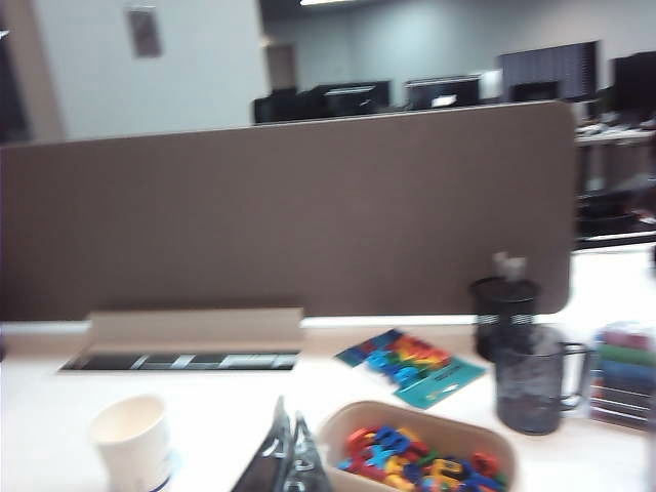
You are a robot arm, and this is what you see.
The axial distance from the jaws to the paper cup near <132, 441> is 201 millimeters.
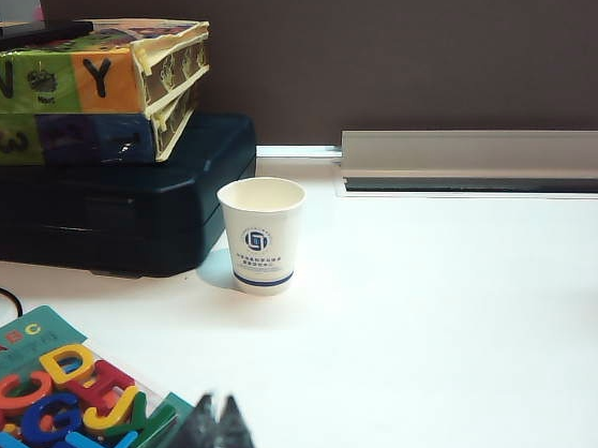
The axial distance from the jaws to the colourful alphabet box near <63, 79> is 351 millimeters.
